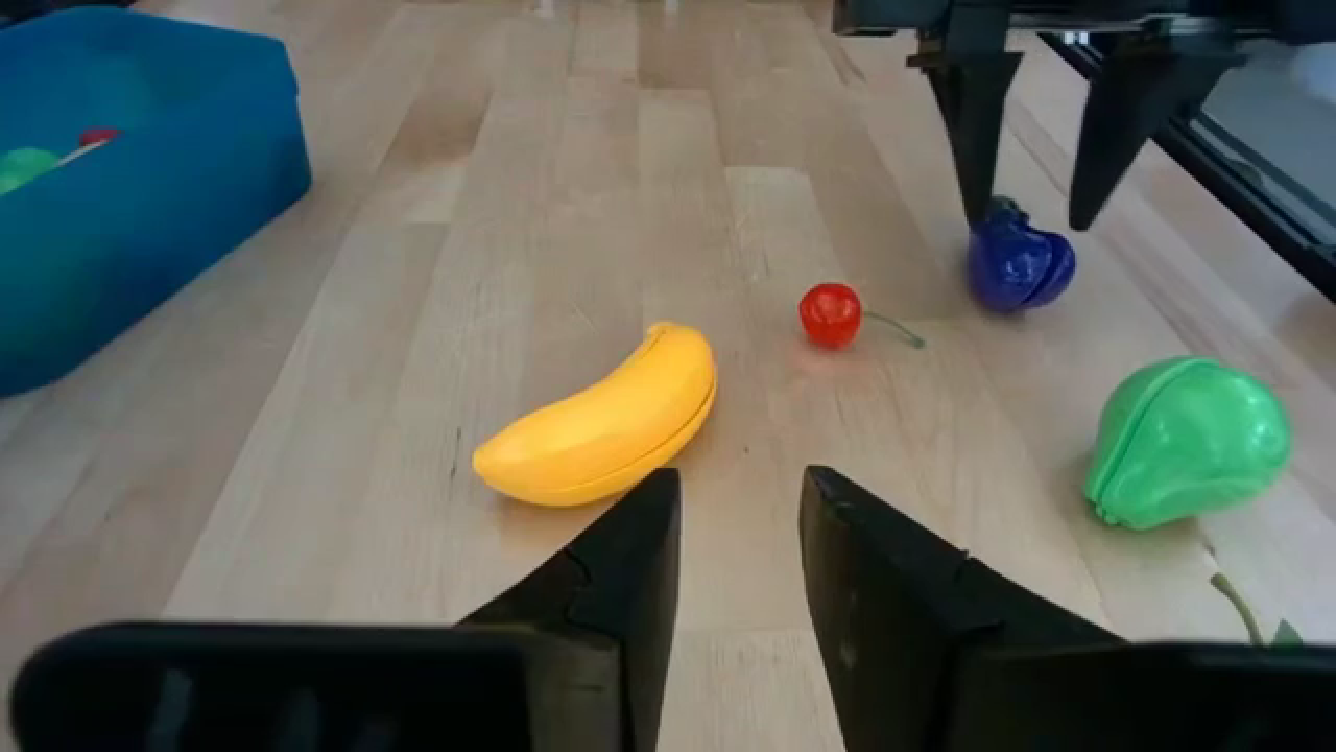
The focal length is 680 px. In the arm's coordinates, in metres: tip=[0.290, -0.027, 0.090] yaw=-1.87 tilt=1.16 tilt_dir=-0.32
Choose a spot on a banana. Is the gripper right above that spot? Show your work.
Banana: at (587, 445)
Where the gripper would land: (695, 726)
Gap right in the picture ≈ -0.033 m
Gap up in the picture ≈ 0.070 m
Picture right, in the arm's axes = (cos(yaw), sin(yaw)) = (cos(-1.87), sin(-1.87)) = (-0.295, -0.956)
Picture up, in the arm's axes = (-sin(yaw), cos(yaw)) = (0.956, -0.295)
Move = gap right × picture right + gap up × picture up = -0.033 × (-0.295, -0.956) + 0.070 × (0.956, -0.295) = (0.077, 0.011) m
Goal = tip + move = (0.290, -0.027) + (0.077, 0.011) = (0.367, -0.016) m
Distance to move = √(0.077² + 0.011²) = 0.078 m
Lined up (within 0.02 m)? 0.078 ≥ 0.02, so no
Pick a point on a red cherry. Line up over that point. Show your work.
Red cherry: at (827, 310)
Where the gripper would land: (695, 726)
Gap right in the picture ≈ 0.054 m
Gap up in the picture ≈ 0.147 m
Picture right, in the arm's axes = (cos(yaw), sin(yaw)) = (cos(-1.87), sin(-1.87)) = (-0.295, -0.956)
Picture up, in the arm's axes = (-sin(yaw), cos(yaw)) = (0.956, -0.295)
Move = gap right × picture right + gap up × picture up = 0.054 × (-0.295, -0.956) + 0.147 × (0.956, -0.295) = (0.125, -0.095) m
Goal = tip + move = (0.290, -0.027) + (0.125, -0.095) = (0.415, -0.122) m
Distance to move = √(0.125² + (-0.095)²) = 0.157 m
Lined up already (within 0.02 m)? 0.157 ≥ 0.02, so no
